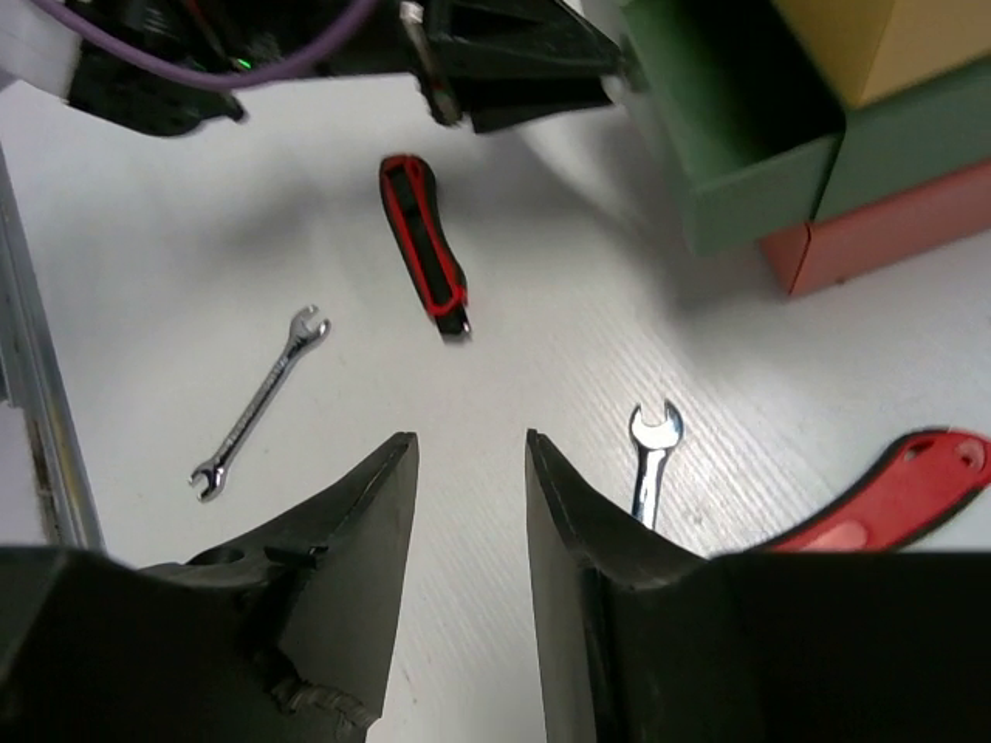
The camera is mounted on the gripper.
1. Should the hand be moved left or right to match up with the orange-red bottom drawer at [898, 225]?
Right
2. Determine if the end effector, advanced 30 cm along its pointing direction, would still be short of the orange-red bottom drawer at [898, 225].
No
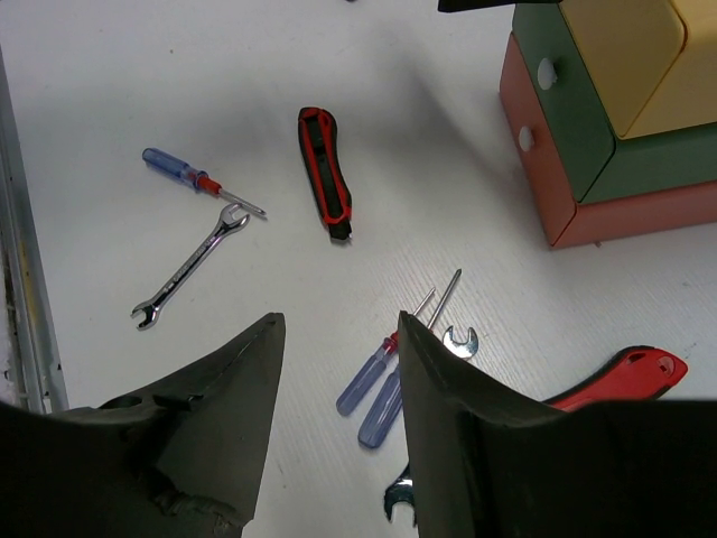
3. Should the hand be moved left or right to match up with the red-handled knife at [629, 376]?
Right
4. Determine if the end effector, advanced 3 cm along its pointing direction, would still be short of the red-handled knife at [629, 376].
Yes
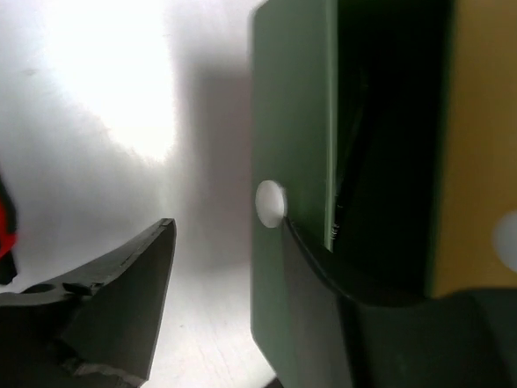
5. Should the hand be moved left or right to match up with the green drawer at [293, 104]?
Right
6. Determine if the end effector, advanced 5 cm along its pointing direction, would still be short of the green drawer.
No
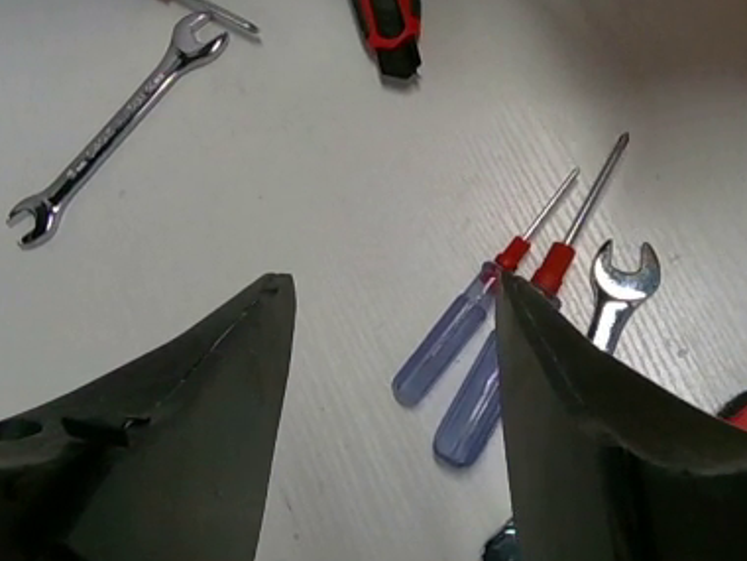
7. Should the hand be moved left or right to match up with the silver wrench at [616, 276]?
Right
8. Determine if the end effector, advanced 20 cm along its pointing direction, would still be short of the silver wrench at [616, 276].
No
